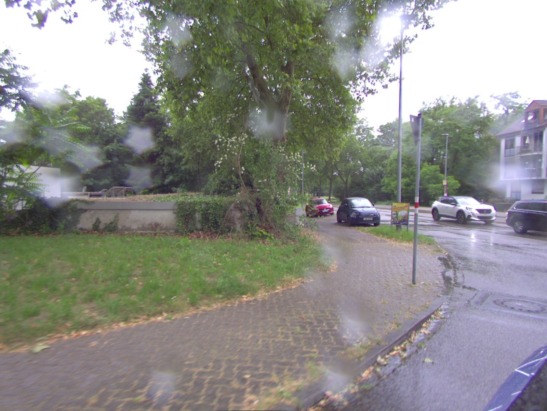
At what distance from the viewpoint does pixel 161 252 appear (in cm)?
658

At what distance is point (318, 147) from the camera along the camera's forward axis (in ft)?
95.6

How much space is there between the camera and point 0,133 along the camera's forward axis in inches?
411

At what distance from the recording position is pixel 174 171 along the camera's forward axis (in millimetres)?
35591

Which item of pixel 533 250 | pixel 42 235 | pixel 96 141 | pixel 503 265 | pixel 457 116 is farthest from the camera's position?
pixel 457 116

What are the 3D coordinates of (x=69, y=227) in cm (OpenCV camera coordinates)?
(-586, 60, 940)

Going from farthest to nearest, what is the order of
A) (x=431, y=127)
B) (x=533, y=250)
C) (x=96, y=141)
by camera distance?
(x=431, y=127) > (x=96, y=141) > (x=533, y=250)

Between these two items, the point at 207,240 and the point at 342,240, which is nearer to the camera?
the point at 207,240

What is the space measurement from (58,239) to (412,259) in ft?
28.0

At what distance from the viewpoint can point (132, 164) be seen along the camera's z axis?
1485 inches

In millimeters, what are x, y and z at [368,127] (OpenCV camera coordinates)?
(20769, -16471, 76142)

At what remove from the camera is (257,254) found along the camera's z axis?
7.35 metres

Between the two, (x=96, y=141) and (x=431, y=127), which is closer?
(x=96, y=141)

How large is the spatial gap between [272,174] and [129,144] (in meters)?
35.4

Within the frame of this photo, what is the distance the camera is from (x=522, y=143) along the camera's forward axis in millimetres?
42746

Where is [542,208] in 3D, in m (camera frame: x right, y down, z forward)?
(10.96, 0.09, 14.56)

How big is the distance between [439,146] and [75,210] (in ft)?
170

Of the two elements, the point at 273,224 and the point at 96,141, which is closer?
the point at 273,224

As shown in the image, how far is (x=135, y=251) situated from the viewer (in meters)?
6.91

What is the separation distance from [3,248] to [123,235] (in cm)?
270

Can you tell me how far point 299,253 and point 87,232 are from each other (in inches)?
237

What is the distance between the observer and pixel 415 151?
54.1 m

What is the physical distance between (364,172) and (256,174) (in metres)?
63.5
